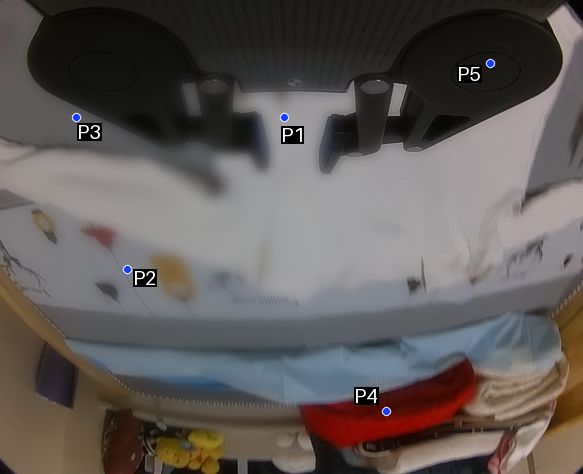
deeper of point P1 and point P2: point P2
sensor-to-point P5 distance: 4.0 centimeters
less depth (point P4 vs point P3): point P3
